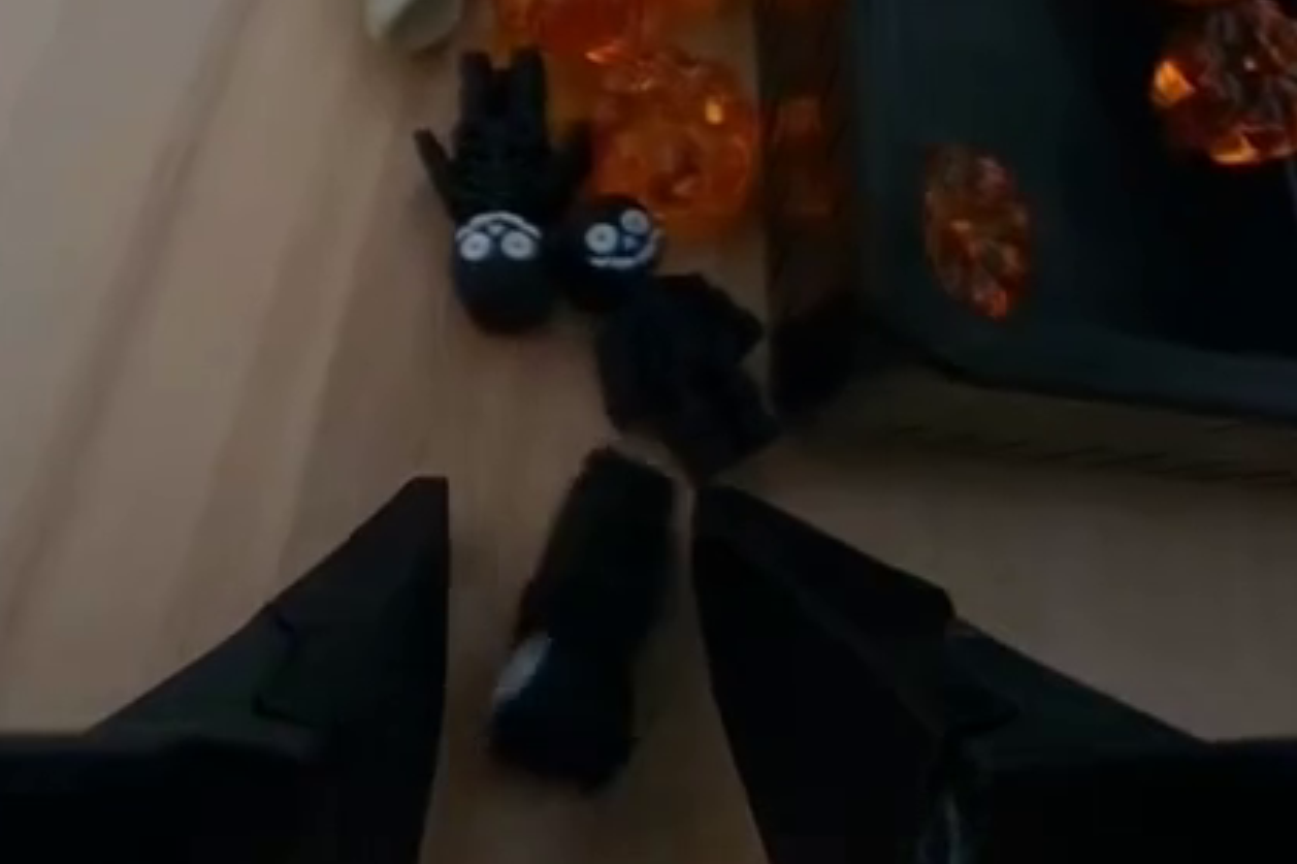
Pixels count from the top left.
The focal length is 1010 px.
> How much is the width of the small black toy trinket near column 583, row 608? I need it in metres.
0.013 metres
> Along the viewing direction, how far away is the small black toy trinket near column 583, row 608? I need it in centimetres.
10.1 centimetres
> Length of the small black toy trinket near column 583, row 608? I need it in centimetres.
3.4 centimetres
